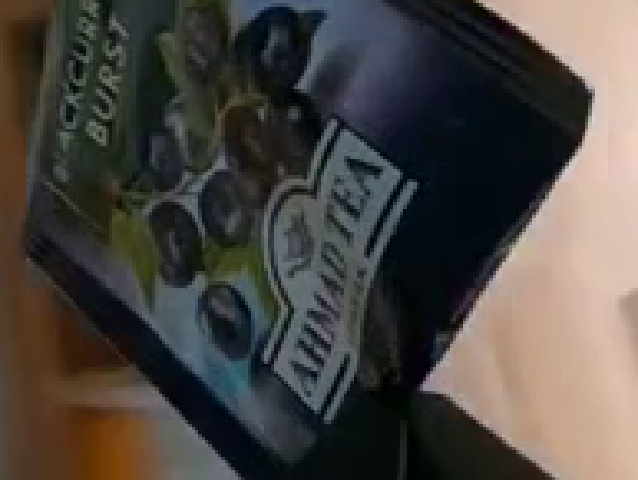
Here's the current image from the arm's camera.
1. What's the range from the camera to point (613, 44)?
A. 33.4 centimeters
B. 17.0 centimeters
A
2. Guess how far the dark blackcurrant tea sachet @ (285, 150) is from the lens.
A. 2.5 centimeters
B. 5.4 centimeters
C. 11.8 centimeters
C
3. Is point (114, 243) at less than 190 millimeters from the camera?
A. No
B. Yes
B
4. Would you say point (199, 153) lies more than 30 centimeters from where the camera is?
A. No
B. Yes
A
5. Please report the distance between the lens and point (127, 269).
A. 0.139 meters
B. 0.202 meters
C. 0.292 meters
A
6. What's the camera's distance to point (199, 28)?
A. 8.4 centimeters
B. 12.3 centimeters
B
